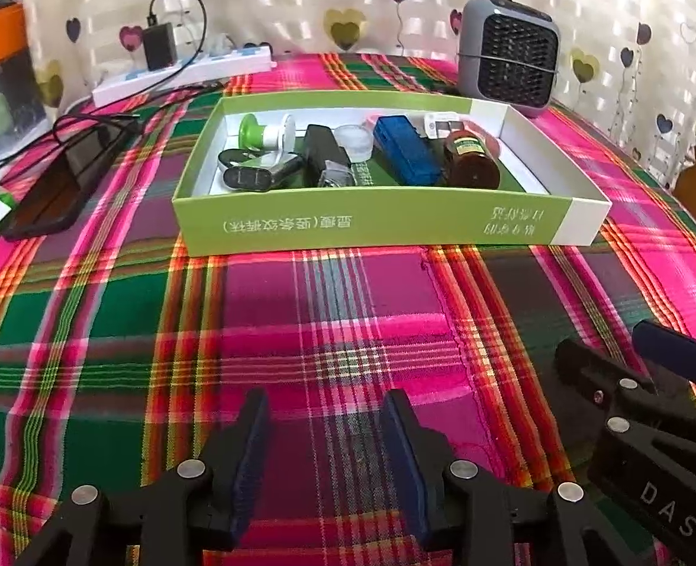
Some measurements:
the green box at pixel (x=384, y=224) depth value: 17.0cm
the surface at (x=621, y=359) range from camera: 14.3cm
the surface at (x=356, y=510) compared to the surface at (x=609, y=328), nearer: the surface at (x=356, y=510)
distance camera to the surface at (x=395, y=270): 17.1cm
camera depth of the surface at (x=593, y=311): 16.2cm
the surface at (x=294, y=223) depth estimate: 16.3cm
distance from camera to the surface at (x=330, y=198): 15.5cm
